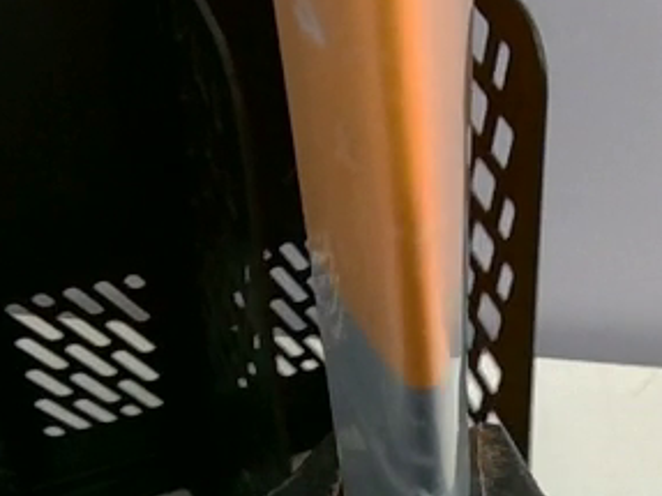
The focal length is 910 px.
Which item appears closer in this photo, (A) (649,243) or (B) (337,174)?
(B) (337,174)

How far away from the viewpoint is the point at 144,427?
0.397 metres

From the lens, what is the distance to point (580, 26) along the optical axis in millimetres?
377

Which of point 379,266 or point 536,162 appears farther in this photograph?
point 536,162

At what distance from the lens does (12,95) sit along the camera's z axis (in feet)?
0.904

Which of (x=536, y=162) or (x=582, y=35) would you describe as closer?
(x=536, y=162)

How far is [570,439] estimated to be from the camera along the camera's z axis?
47.4 centimetres

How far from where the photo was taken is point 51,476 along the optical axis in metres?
0.396

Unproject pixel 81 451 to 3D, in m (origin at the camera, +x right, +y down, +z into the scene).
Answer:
(-0.104, 0.086, 0.394)

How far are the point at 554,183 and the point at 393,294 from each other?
1.226ft

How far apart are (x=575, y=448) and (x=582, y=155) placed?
0.159 metres

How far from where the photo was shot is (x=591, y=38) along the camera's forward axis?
38.0 centimetres

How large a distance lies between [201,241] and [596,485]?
255mm

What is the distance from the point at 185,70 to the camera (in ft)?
0.918

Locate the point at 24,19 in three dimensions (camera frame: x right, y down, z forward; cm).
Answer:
(-8.0, -6.0, 26.1)

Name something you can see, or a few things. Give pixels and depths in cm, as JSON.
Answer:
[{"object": "folder", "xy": [379, 79], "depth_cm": 6.8}]

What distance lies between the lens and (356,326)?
81mm

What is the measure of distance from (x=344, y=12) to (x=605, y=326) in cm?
46.0
